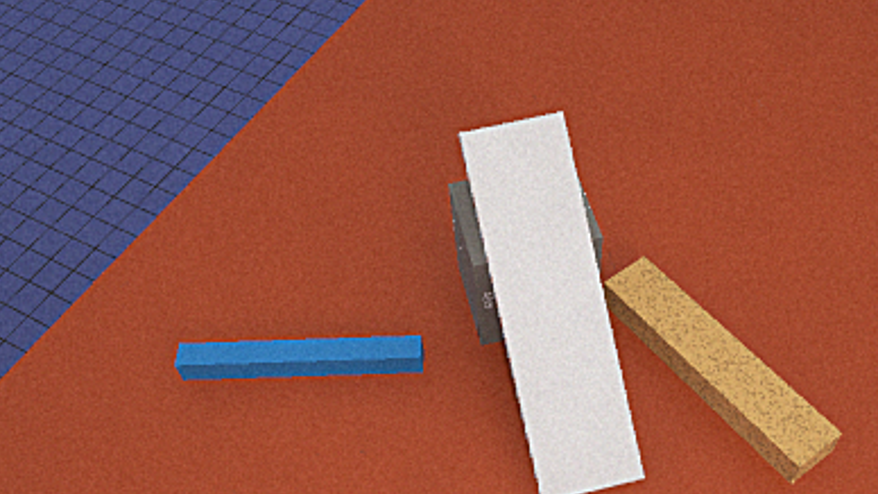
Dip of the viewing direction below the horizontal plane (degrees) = 50
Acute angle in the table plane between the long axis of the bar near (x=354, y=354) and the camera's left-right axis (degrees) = 1
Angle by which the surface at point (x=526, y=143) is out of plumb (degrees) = 54
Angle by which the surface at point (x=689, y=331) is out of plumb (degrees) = 90
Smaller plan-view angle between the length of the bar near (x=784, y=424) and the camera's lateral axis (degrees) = 55
